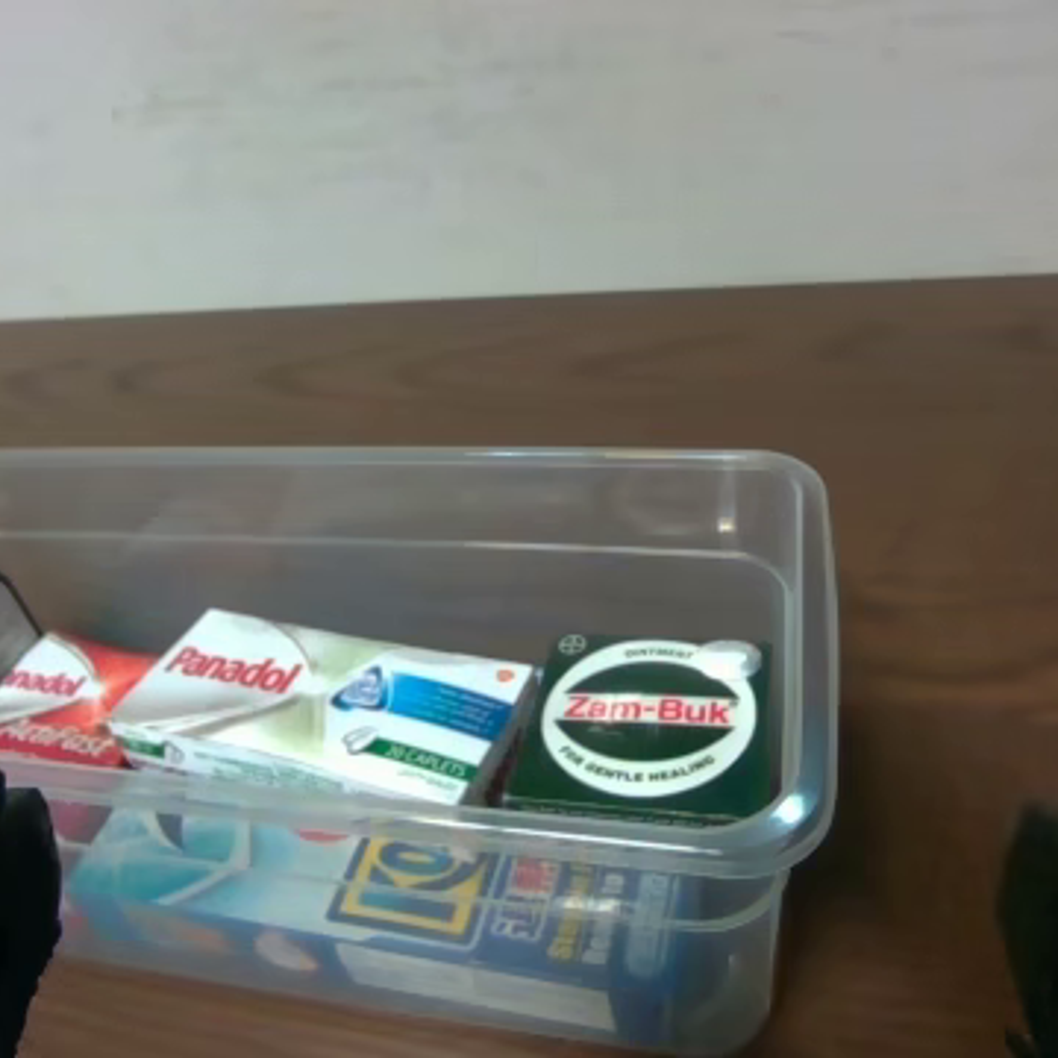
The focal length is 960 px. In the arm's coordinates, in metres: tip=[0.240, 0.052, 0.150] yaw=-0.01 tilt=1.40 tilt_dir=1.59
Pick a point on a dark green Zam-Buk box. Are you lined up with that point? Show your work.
Dark green Zam-Buk box: pixel (648, 747)
Where the gripper would land if lowered straight down: below the picture
Error right in the picture ≈ 0.011 m
Error up in the picture ≈ 0.108 m
Picture right, in the arm's axes = (cos(yaw), sin(yaw)) = (cos(-0.01), sin(-0.01)) = (1.000, -0.010)
Picture up, in the arm's axes = (-sin(yaw), cos(yaw)) = (0.010, 1.000)
Move = error right × picture right + error up × picture up = 0.011 × (1.000, -0.010) + 0.108 × (0.010, 1.000) = (0.012, 0.108) m
New position = tip + move = (0.240, 0.052) + (0.012, 0.108) = (0.252, 0.160) m
Distance to move = √(0.012² + 0.108²) = 0.109 m
Lined up (within 0.02 m)? 0.109 ≥ 0.02, so no
